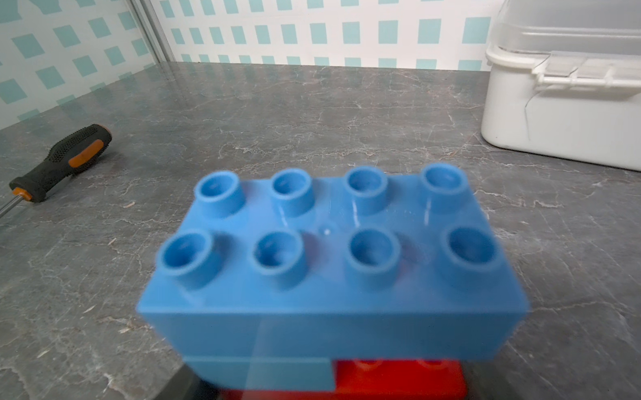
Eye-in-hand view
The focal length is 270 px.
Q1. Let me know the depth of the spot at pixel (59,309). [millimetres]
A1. 177 millimetres

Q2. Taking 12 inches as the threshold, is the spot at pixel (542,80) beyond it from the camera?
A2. nope

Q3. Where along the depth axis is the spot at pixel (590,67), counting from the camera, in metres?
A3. 0.151 metres

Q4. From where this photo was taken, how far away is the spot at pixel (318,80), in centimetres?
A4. 39.2 centimetres

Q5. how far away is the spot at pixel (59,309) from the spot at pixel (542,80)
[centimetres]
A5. 32.6 centimetres

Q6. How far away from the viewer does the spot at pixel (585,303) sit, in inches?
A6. 5.1 inches

